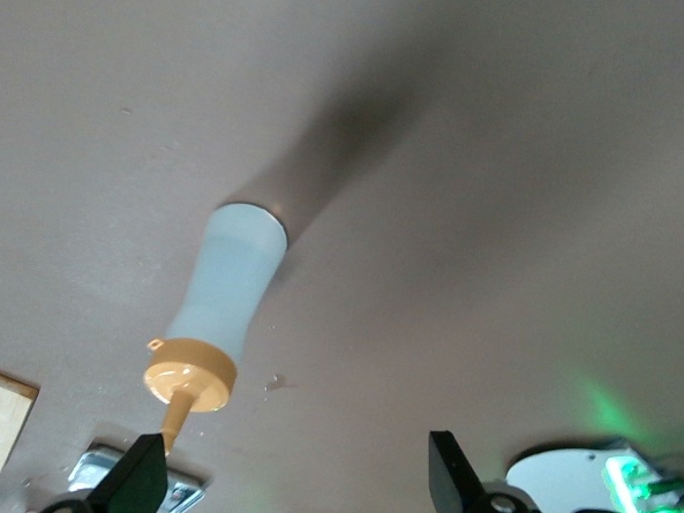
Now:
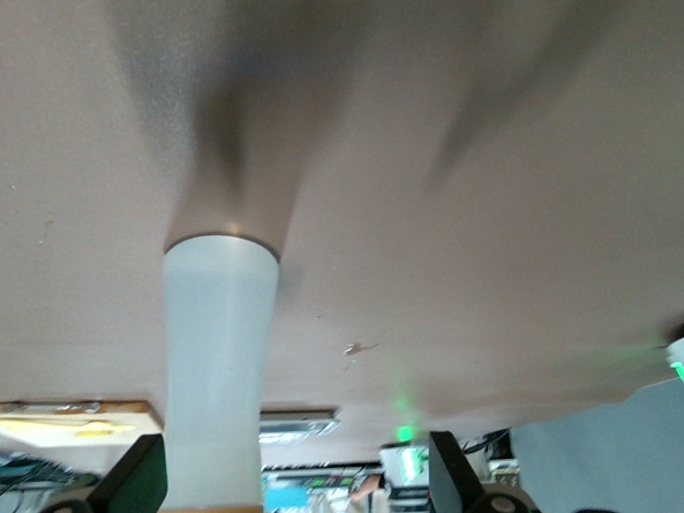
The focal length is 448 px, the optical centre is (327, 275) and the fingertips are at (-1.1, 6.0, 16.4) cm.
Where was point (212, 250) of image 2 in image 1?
[257, 217]
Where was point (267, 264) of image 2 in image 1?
[280, 249]
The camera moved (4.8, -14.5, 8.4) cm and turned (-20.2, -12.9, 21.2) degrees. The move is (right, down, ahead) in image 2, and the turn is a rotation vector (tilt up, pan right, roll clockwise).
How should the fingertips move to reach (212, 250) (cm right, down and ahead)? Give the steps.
Same point in image 1: (257, 217)
Lens distortion: small
With the camera's turn undone = (257, 217) rotated by (20.2, 12.9, -21.2) degrees = (306, 61)
Disparity in y = 61 - 250 = -189 px
Pixels from centre = 61 - 275 = -214 px
Depth = (focal length × move down - pixels from centre × move ahead) / disparity = (448 × (-14.5) - (-214) × 8.4) / (-189) = (-6496 - (-1797.6)) / (-189) = -4698.4 / (-189) = 24.9 cm
Right of the camera = (x - centre x) × depth / focal length = (212 - 327) × 24.9 / 448 = -6.4 cm
Down from the camera = (y - centre y) × depth / focal length = (250 - 275) × 24.9 / 448 = -1.4 cm
Offset = (right, down, depth) - fingertips = (-6.4, -1.4, 24.9) - (-1.1, 6.0, 16.4) = (-5.3, -7.4, 8.5) cm
Is that point where the fingertips would close? no
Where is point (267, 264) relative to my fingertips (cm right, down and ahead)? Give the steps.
Same point in image 1: (280, 249)
Lens distortion: small
With the camera's turn undone = (280, 249) rotated by (20.2, 12.9, -21.2) degrees = (343, 85)
Disparity in y = 85 - 264 = -179 px
Pixels from centre = 85 - 275 = -190 px
Depth = (focal length × move down - pixels from centre × move ahead) / disparity = (448 × (-14.5) - (-190) × 8.4) / (-179) = (-6496 - (-1596)) / (-179) = -4900 / (-179) = 27.4 cm
Right of the camera = (x - centre x) × depth / focal length = (267 - 327) × 27.4 / 448 = -3.7 cm
Down from the camera = (y - centre y) × depth / focal length = (264 - 275) × 27.4 / 448 = -0.7 cm
Offset = (right, down, depth) - fingertips = (-3.7, -0.7, 27.4) - (-1.1, 6.0, 16.4) = (-2.6, -6.7, 11.0) cm
Is that point where the fingertips would close? no
